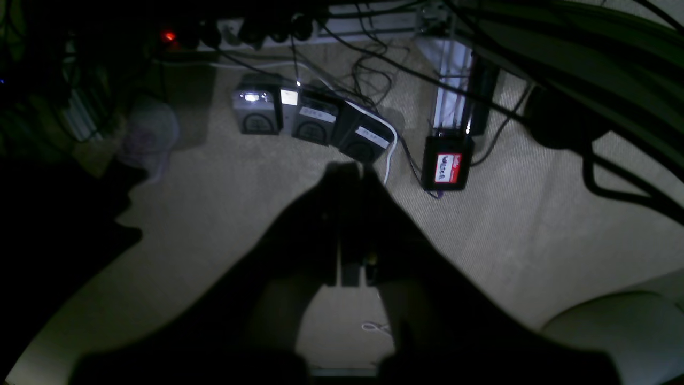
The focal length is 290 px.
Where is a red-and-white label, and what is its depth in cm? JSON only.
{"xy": [447, 166], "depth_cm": 63.3}
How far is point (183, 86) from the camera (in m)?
0.614
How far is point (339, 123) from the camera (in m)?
0.626
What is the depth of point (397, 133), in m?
0.660
